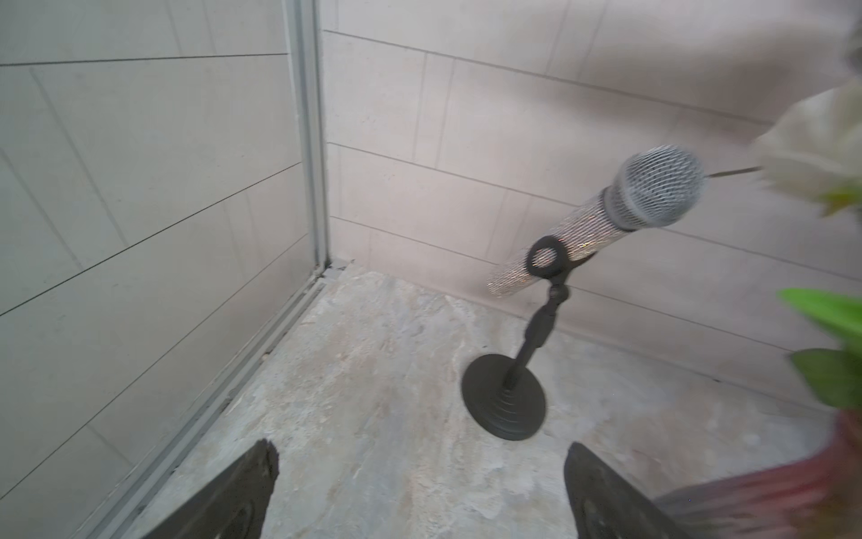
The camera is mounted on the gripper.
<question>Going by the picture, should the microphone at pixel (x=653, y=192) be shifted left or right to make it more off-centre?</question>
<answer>right</answer>
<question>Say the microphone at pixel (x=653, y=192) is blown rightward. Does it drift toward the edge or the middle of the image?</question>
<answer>the edge</answer>
